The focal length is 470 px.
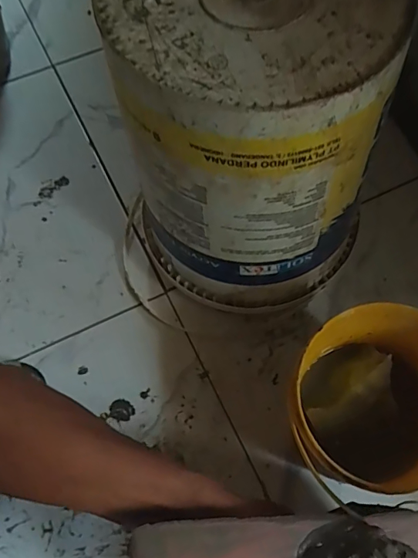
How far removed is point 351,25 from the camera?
38.6 cm

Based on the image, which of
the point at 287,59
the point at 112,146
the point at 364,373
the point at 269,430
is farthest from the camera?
the point at 112,146

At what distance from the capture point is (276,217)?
0.468 m

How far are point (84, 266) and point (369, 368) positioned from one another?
44.6 cm

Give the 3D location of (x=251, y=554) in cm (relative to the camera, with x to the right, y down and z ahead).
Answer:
(2.9, 19.1, 30.1)

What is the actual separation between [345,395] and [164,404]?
0.251 metres

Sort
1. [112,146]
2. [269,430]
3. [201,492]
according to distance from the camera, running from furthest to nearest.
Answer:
[112,146]
[269,430]
[201,492]

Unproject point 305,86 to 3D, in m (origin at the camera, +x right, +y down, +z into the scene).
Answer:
(0.075, -0.143, 0.365)

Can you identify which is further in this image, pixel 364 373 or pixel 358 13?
pixel 364 373

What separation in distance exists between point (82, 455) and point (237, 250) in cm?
28.5

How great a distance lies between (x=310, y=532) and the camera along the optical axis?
311 millimetres

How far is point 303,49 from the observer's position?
0.384 m

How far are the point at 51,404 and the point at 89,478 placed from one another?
0.058 metres

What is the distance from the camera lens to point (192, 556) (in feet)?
0.968

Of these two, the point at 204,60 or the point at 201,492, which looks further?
the point at 204,60

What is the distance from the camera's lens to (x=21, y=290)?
724 mm

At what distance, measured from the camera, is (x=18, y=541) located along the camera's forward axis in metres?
0.570

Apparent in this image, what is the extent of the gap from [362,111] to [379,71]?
0.032m

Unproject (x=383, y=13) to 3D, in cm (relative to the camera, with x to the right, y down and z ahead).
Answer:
(14.3, -21.2, 39.1)

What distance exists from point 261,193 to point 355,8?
159 millimetres

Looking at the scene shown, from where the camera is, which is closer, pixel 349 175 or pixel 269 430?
pixel 349 175

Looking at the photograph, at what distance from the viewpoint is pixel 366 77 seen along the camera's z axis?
1.202 ft

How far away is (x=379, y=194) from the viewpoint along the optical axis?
2.477 feet
